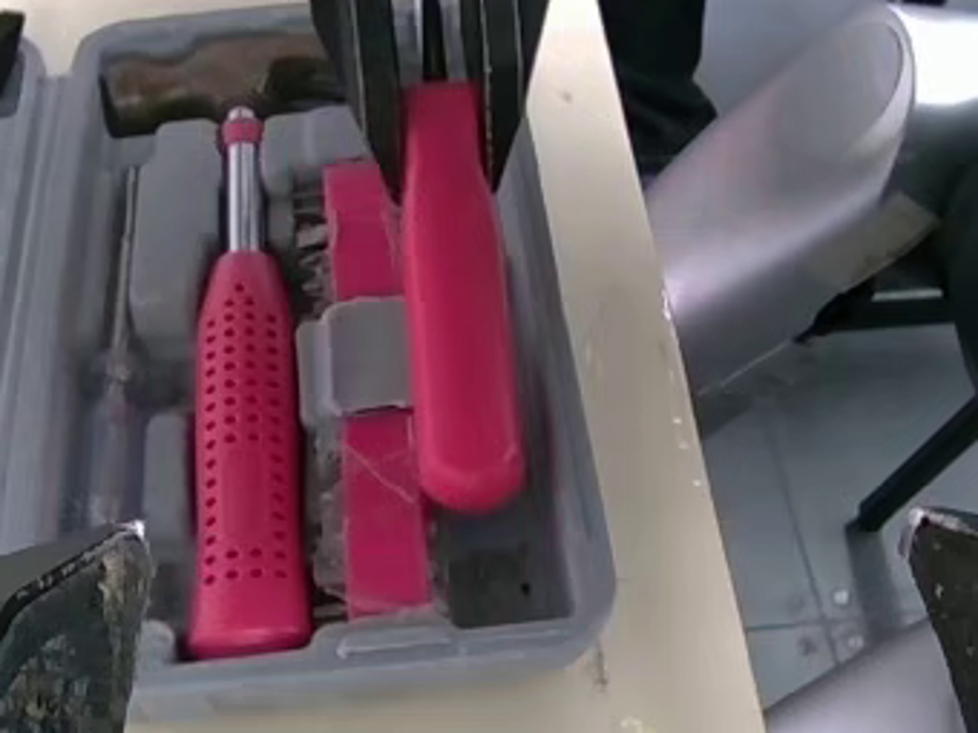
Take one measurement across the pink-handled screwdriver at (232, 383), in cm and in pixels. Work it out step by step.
Physical span: about 2.1 cm
Opposite edges: (197, 383), (294, 383)
Span in the image = 294 - 197 = 97 px
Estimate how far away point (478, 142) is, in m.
0.225
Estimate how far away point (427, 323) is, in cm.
20.6
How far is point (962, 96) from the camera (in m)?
0.368
